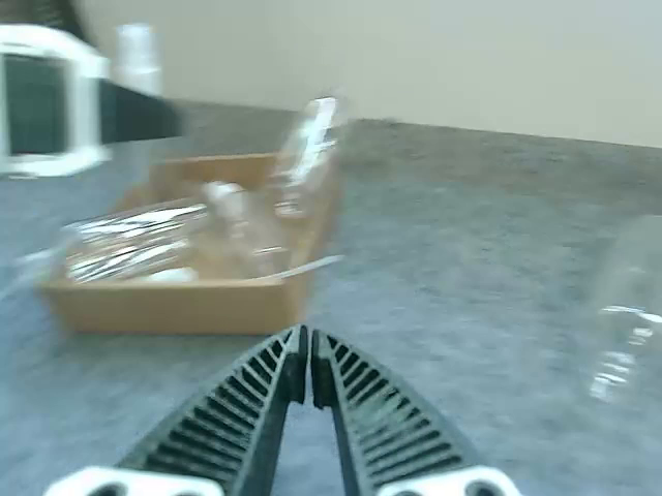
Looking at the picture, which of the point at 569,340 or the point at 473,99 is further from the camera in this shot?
the point at 473,99

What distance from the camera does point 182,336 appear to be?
27.6 cm

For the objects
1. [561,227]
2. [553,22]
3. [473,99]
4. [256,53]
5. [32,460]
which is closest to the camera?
[32,460]

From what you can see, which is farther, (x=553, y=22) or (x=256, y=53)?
(x=256, y=53)

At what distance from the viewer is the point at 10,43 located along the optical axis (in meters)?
0.14

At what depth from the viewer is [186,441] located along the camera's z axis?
86 mm

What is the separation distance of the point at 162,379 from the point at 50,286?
8.5 cm

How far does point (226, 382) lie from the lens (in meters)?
0.10

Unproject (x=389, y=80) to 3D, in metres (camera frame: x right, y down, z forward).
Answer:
(0.045, -0.163, 0.450)

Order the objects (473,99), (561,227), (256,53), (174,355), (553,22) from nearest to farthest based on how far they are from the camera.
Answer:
1. (174,355)
2. (561,227)
3. (553,22)
4. (473,99)
5. (256,53)

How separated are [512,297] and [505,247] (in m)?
0.04

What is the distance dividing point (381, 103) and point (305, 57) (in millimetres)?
92

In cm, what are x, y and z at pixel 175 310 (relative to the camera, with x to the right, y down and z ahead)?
(-9.5, 3.5, 26.4)

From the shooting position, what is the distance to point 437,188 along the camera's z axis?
369mm

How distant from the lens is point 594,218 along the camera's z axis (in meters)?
0.32

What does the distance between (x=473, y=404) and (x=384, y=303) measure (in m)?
0.08

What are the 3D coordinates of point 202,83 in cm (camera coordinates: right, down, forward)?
(-17.0, -20.0, 56.6)

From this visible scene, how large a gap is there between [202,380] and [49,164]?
0.14 metres

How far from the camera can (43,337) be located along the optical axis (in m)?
0.29

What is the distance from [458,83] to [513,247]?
189 mm

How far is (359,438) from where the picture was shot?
0.09 metres

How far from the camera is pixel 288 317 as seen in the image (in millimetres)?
257

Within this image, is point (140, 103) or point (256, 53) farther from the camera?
point (256, 53)
